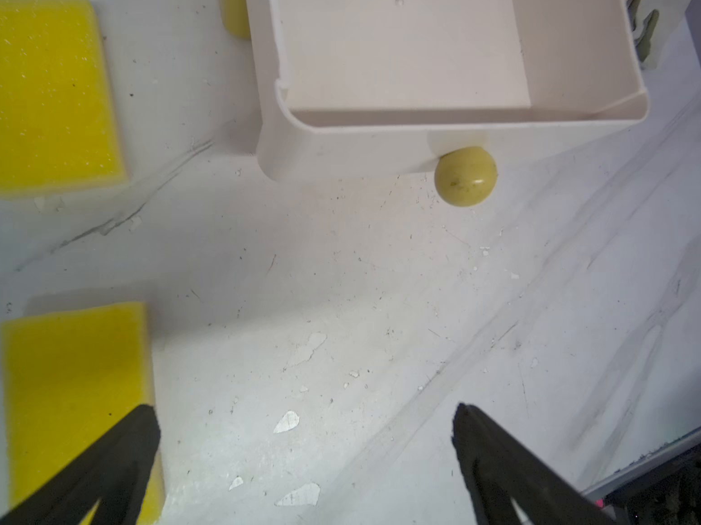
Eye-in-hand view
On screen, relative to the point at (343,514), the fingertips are higher.
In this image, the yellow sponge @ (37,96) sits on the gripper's left.
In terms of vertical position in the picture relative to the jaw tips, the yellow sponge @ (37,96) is further up.
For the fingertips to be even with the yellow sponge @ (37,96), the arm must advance 0.14 m.
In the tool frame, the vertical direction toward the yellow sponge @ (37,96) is up.
